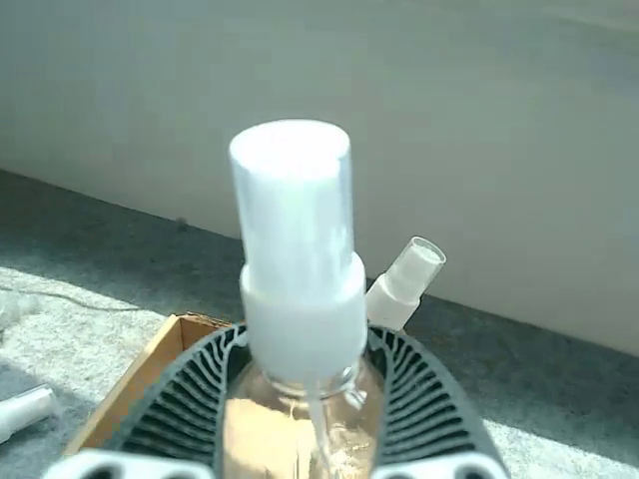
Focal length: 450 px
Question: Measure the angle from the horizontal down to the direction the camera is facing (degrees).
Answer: about 32 deg

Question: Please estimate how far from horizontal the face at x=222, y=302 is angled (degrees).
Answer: about 0 deg

